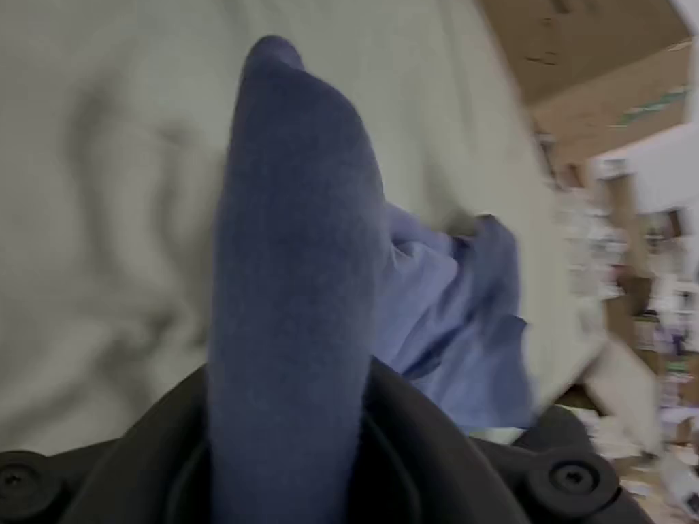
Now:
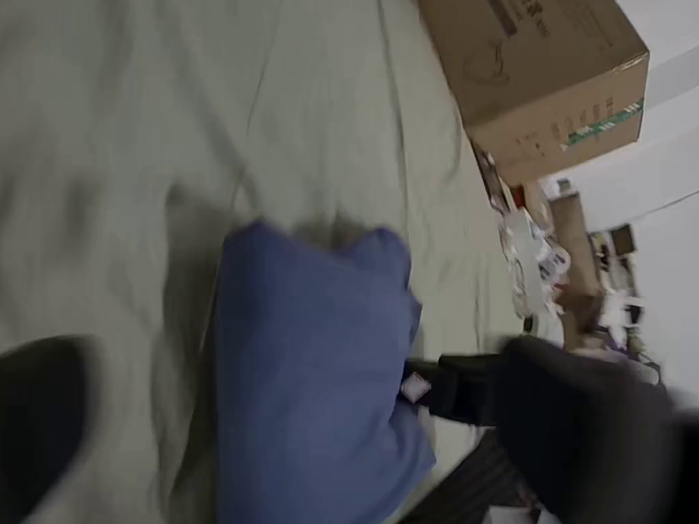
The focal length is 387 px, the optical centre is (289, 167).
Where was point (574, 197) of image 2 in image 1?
[627, 176]
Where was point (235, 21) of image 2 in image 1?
[333, 6]
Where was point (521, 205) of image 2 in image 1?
[575, 184]
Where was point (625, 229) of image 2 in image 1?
[676, 212]
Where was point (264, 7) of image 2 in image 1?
out of view
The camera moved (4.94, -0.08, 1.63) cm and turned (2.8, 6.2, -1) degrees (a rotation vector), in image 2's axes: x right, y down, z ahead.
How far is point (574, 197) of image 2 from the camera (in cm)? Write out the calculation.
Same point in image 1: (627, 176)
Lens distortion: too large to triangulate
Estimated depth: about 154.5 cm
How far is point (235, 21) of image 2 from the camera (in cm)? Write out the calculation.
Same point in image 1: (333, 6)
Lens distortion: too large to triangulate
Estimated depth: about 29.6 cm
